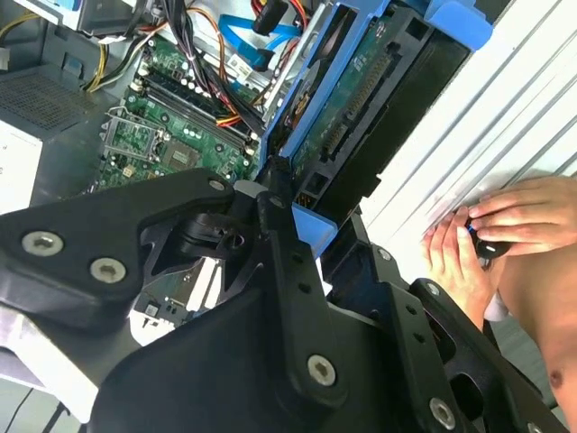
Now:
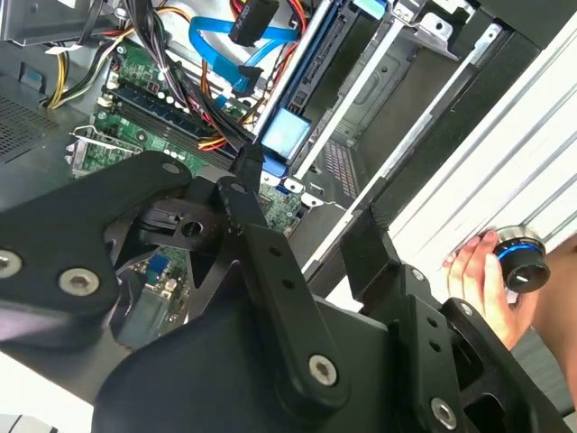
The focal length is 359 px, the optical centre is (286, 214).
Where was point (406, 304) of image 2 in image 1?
on the gripper
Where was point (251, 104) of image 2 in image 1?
[259, 90]
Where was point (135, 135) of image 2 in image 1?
[159, 116]
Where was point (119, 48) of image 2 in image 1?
[150, 41]
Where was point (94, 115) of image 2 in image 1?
[124, 98]
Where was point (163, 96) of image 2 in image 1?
[186, 83]
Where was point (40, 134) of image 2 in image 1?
[82, 112]
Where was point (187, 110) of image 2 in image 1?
[206, 94]
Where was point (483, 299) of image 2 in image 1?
[460, 264]
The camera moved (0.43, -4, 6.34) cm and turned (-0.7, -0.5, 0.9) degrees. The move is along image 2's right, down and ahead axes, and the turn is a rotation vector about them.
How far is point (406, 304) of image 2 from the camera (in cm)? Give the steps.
Match in image 1: it moves with the camera, so can't triangulate
Estimated depth ≈ 9.5 cm
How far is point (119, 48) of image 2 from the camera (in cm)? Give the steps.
Match in image 1: (150, 41)
Lens distortion: small
Without the rotation = (150, 41) rotated by (0.7, 0.5, -0.9) degrees = (150, 38)
Shift in x = 150 - 119 = 31 px
Pixels from centre = 150 - 286 = -136 px
Depth = (focal length × move right - pixels from centre × move ahead) / shift = (359 × 0.43 - (-136) × 6.34) / 31 = (154.37 - (-862.24)) / 31 = 1016.61 / 31 = 32.8 cm
